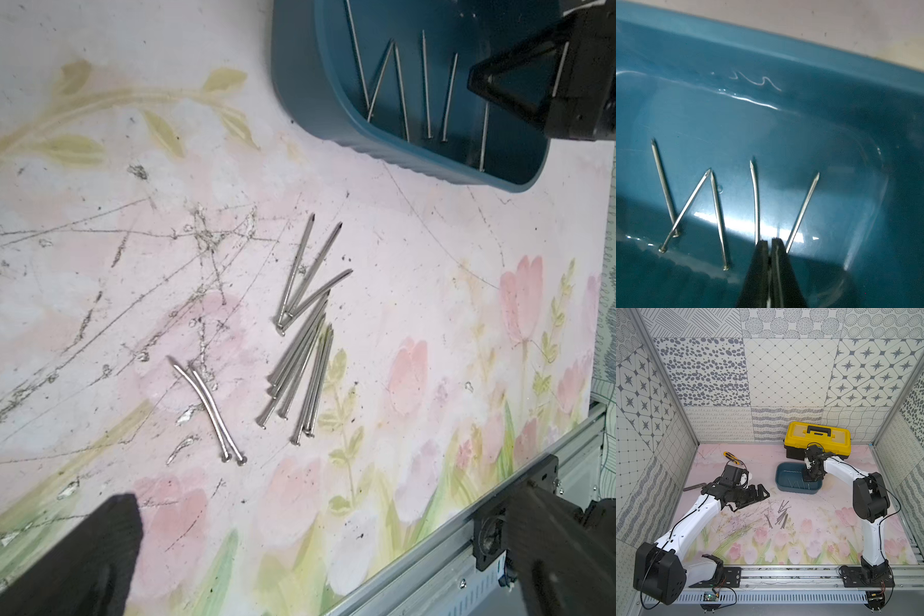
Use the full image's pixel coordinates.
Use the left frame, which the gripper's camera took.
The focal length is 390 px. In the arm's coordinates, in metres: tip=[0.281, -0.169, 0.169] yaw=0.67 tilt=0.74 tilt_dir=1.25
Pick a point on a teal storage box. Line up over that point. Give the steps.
Teal storage box: at (299, 74)
Where the gripper would land: (154, 372)
Gap right in the picture ≈ 0.065 m
Gap up in the picture ≈ 0.148 m
Picture right, in the arm's axes = (cos(yaw), sin(yaw)) = (cos(0.67), sin(0.67)) = (0.784, 0.621)
Picture up, in the arm's axes = (-sin(yaw), cos(yaw)) = (-0.621, 0.784)
Move = gap right * picture right + gap up * picture up = 0.065 * (0.784, 0.621) + 0.148 * (-0.621, 0.784) = (-0.041, 0.156) m
Target = tip + move = (0.281, -0.169) + (-0.041, 0.156) = (0.240, -0.013) m
Length of the move = sqrt((-0.041)^2 + 0.156^2) = 0.161 m
Lined up before the move (within 0.02 m)? 0.161 >= 0.02, so no
